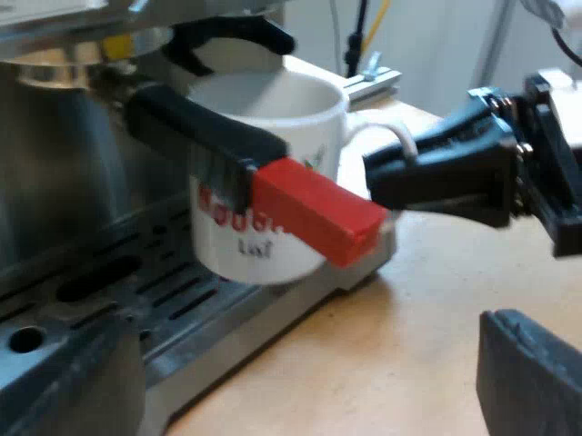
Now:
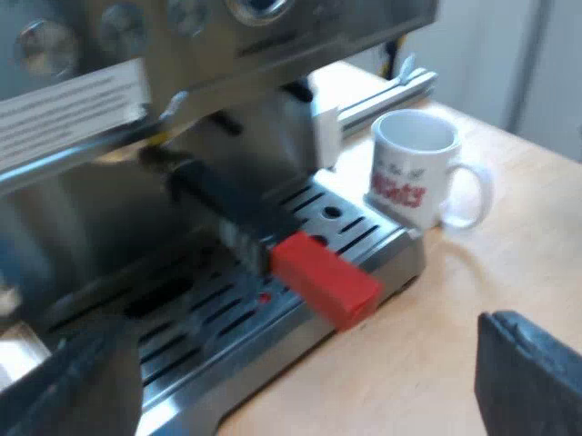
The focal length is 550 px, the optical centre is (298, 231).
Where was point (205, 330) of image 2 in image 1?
[157, 312]
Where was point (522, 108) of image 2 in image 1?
hidden
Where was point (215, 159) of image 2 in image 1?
hidden
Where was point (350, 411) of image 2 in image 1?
[320, 403]
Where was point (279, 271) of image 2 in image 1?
[262, 200]
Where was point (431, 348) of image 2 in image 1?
[403, 336]
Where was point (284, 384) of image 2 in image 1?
[245, 377]
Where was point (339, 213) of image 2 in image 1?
hidden
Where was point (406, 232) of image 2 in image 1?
hidden
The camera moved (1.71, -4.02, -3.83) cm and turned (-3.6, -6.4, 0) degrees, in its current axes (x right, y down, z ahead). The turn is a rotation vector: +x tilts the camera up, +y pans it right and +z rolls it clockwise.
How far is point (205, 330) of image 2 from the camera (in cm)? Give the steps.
Same point in image 1: (157, 312)
Lens distortion: small
With the camera's turn undone = (157, 312) rotated by (3.6, 6.4, 0) degrees = (222, 276)
Disparity in y = 276 - 330 = -54 px
Pixels from centre = 276 - 231 = 45 px
Depth = (focal length · move down - pixels from centre · move ahead) / disparity = (550 · (-4.02) - 45 · (-3.83)) / (-54) = (-2211 - (-172.35)) / (-54) = -2038.65 / (-54) = 37.8 cm
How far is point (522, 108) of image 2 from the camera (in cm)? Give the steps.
Same point in image 1: hidden, so can't triangulate
Depth ≈ 146.9 cm
